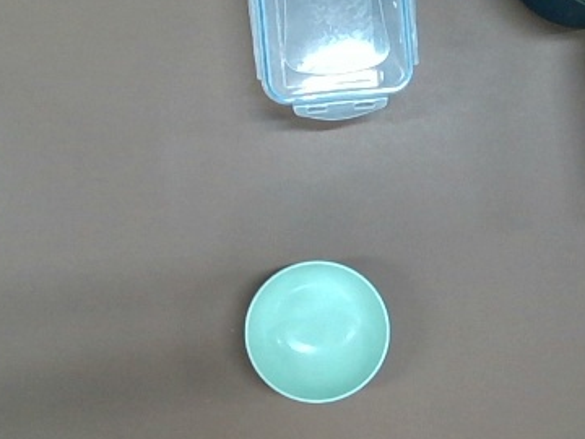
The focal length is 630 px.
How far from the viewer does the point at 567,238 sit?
2.048 feet

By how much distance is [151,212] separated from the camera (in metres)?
0.624

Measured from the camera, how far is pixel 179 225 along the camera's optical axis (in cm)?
62.5

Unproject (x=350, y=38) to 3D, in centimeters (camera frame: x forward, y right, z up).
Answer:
(57.4, 5.2, 16.3)

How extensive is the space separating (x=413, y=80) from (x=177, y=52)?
0.230 metres

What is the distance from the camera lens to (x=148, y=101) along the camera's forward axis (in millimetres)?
617

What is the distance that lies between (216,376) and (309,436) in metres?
0.114

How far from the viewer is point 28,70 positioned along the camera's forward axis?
0.616 metres

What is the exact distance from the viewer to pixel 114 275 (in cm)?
62.8

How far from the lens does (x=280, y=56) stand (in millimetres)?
571

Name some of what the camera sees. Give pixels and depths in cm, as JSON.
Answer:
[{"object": "green bowl", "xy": [319, 330], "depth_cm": 62.5}]

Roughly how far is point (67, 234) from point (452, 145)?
0.391 meters

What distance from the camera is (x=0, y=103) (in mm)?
618

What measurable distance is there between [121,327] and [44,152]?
7.45 inches

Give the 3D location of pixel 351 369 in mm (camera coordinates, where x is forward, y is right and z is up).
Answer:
(613, 58, -148)
